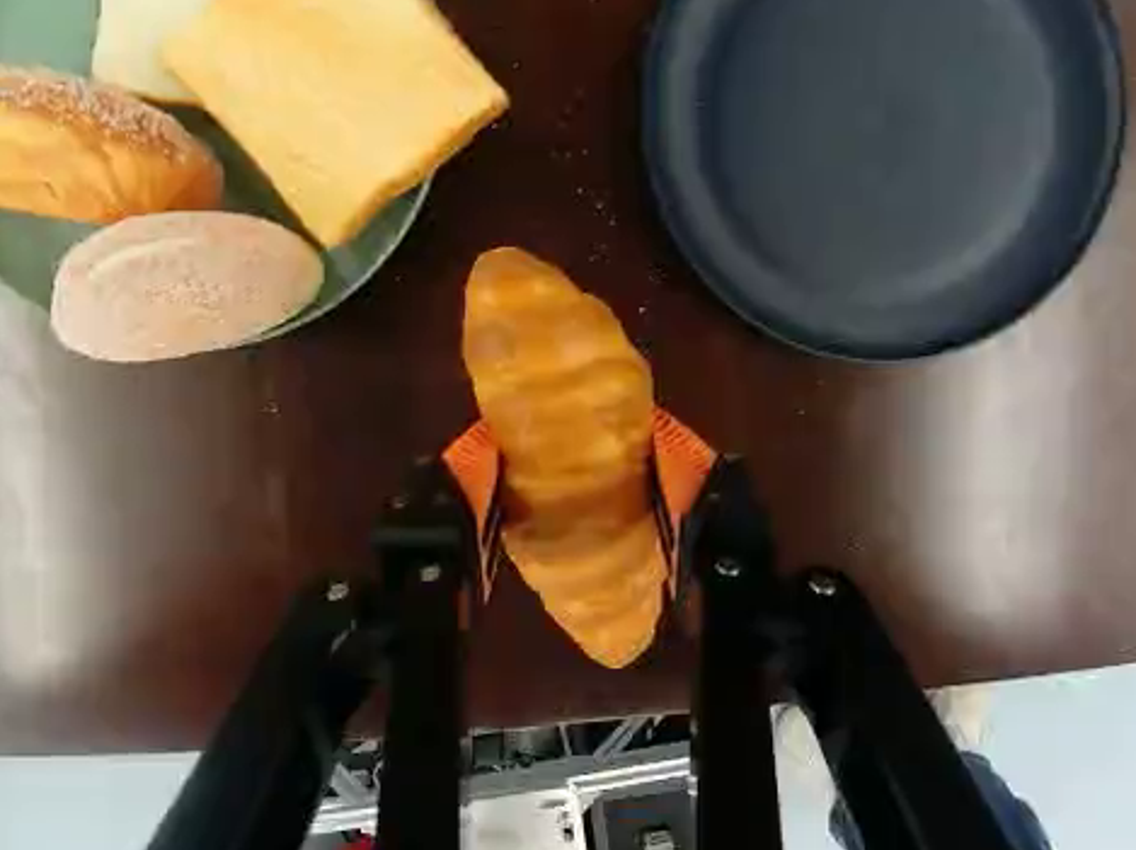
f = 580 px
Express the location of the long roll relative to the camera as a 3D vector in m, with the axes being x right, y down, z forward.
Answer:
(-0.217, -0.082, 0.234)
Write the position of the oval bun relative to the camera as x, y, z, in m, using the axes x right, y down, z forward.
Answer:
(-0.163, -0.024, 0.239)
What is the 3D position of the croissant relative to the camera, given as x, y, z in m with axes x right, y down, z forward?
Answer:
(-0.005, 0.028, 0.159)
